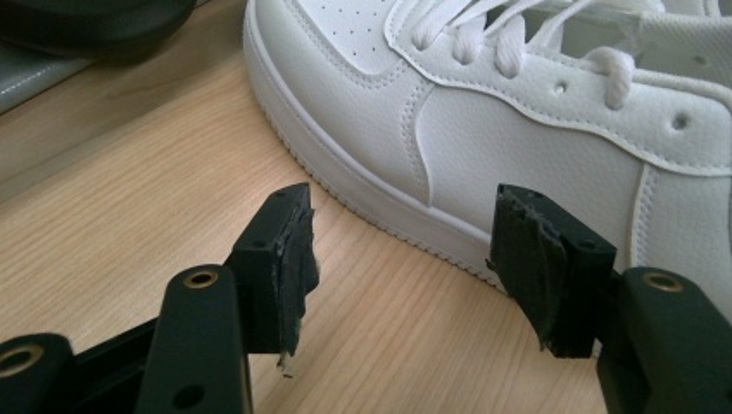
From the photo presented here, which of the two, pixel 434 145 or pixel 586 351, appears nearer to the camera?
pixel 586 351

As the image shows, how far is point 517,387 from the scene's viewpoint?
0.511 ft

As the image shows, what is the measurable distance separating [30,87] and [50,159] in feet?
0.114

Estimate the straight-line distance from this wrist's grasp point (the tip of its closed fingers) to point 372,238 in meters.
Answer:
0.060

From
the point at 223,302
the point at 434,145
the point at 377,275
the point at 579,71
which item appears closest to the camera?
the point at 223,302

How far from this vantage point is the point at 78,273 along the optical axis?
138mm

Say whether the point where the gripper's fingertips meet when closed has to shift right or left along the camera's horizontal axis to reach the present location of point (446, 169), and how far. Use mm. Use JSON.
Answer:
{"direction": "right", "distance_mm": 20}

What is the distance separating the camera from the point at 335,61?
144 millimetres

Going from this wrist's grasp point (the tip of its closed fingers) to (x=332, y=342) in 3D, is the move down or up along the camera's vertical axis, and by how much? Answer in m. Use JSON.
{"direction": "down", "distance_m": 0.051}

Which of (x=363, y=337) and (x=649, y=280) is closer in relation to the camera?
(x=649, y=280)

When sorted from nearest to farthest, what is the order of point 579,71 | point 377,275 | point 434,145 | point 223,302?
point 223,302, point 579,71, point 434,145, point 377,275

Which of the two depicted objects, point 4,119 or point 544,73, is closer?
point 544,73

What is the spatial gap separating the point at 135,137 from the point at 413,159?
124 millimetres

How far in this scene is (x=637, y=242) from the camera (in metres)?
0.115

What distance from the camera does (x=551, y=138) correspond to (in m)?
0.120

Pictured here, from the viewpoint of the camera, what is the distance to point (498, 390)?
0.154 metres

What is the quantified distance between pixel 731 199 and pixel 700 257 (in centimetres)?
1.9

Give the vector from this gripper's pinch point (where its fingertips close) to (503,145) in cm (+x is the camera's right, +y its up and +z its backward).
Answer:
(3.7, 2.3, -1.7)

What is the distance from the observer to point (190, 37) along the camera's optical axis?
7.73 inches

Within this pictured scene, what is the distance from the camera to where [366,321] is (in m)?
0.154

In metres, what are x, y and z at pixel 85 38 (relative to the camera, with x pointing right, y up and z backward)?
(-0.112, 0.067, -0.148)

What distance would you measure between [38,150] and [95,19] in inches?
2.32

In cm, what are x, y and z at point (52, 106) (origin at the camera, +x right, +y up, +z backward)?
(-13.8, 4.4, -16.3)

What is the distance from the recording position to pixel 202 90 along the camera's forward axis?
0.184 meters

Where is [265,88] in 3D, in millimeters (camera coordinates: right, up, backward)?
(-46, 54, -170)

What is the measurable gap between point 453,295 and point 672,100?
10.5 cm

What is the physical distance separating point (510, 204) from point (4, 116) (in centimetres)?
20.2
